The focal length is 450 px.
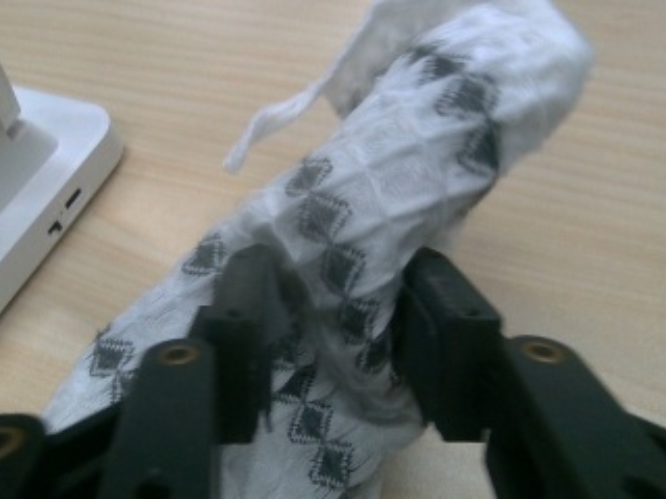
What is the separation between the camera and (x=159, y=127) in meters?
0.19

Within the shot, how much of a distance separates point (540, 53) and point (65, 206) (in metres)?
0.15

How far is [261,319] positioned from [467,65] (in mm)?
60

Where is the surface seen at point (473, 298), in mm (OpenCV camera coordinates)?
(23, 8, 78)

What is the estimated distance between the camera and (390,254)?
0.279 ft

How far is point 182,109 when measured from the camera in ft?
0.64

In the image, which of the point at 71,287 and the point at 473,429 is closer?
the point at 473,429

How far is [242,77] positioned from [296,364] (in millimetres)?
156

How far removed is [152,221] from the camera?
164 mm

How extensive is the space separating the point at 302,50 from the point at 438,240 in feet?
0.51

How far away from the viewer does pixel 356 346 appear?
8.7 cm

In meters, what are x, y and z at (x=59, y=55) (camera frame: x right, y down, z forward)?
(-0.138, -0.098, 0.215)

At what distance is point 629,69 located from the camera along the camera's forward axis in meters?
0.20

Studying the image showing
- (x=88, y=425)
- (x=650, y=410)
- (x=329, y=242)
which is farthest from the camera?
(x=650, y=410)

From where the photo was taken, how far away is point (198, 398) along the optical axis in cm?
5.7

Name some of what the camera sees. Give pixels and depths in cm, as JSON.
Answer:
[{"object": "cloth", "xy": [394, 198], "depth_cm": 8.5}]

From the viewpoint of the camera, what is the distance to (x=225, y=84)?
0.20 m

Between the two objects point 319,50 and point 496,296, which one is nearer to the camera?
point 496,296
